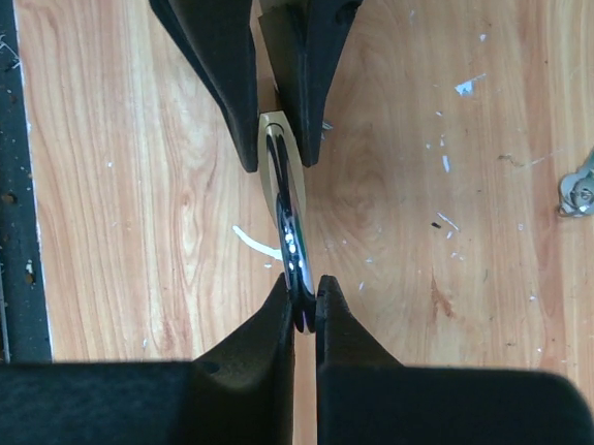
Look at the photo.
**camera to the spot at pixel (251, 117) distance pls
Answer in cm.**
~15.7 cm

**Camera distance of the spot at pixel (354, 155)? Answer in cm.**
~23.1 cm

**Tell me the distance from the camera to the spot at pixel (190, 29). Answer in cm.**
~11.7 cm

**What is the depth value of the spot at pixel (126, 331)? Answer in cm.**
~23.2 cm

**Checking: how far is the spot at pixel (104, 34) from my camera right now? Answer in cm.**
~22.8 cm

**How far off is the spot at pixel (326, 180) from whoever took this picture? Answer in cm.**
~23.1 cm

